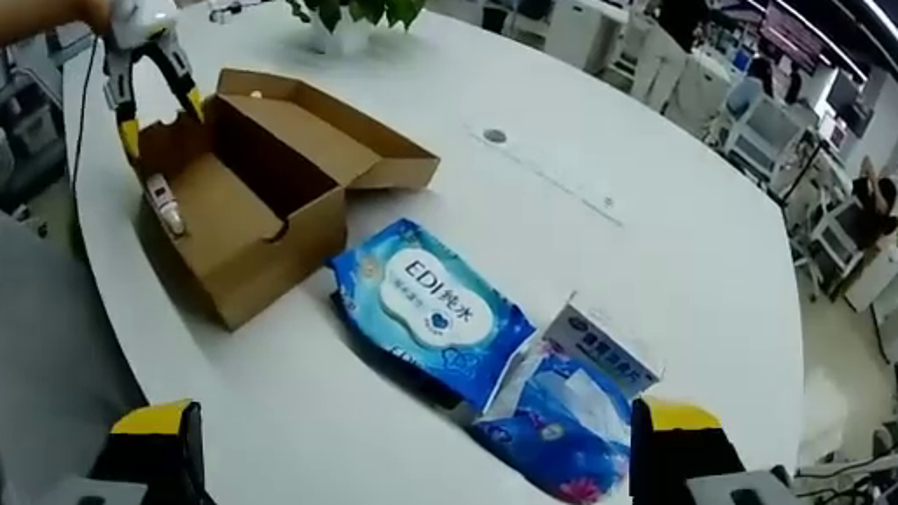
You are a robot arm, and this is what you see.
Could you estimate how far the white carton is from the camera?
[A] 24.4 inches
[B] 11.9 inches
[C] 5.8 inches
[B] 11.9 inches

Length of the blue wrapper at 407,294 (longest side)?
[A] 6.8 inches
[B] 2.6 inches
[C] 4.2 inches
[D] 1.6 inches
[A] 6.8 inches

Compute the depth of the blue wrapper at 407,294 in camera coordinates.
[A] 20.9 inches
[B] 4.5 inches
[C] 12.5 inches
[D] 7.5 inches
[C] 12.5 inches

